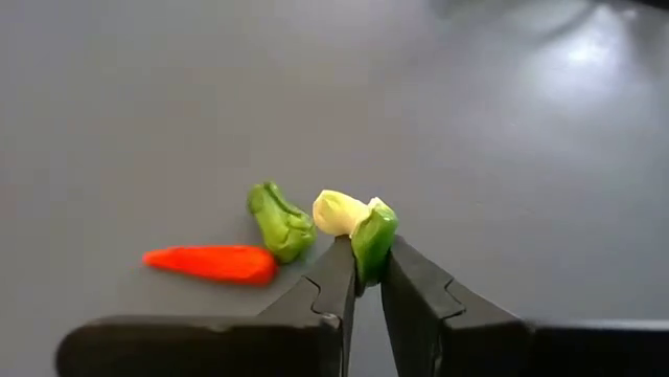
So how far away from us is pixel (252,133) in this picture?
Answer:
I'd estimate 7.4 inches.
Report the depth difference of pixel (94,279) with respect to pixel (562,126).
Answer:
Estimated -3.2 inches.
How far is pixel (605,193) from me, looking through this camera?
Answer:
Somewhere near 7.7 inches.
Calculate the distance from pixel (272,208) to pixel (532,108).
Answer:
They're about 7.5 inches apart.
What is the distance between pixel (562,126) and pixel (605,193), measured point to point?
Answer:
I get 2.0 inches.
